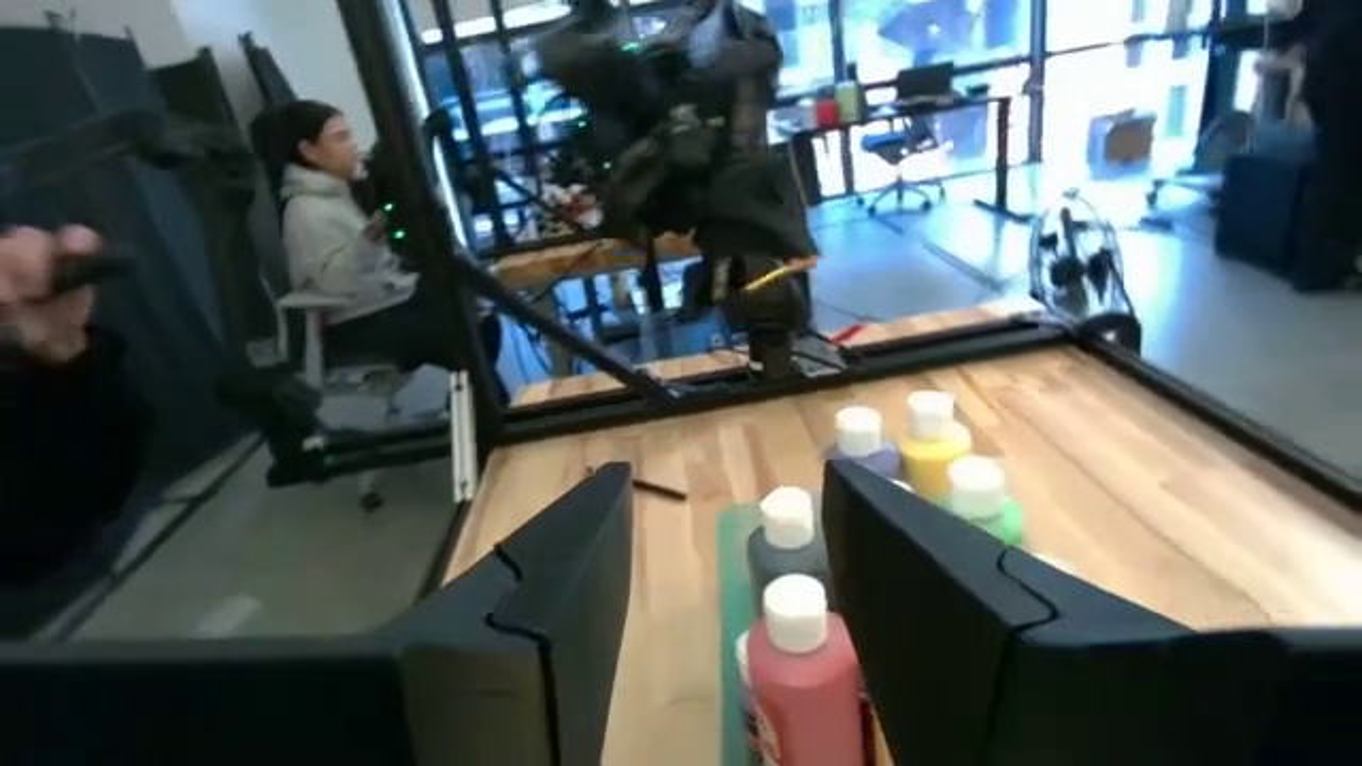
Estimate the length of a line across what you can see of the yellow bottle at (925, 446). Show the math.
True span ≈ 4.1 cm
Opposite edges: (901, 442), (968, 453)
Span in pixels = √((968 - 901)² + (453 - 442)²) = 68 px
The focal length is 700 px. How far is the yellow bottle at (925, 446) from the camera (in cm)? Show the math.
Depth = focal length · true span / span in pixels = 700 · 4.1 / 68 = 42.2 cm
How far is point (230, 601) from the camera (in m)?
2.066
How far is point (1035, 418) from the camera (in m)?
0.710
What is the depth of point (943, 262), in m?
3.733
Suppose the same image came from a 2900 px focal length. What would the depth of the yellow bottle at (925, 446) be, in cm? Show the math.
Depth = focal length · true span / span in pixels = 2900 · 4.1 / 68 = 174.9 cm
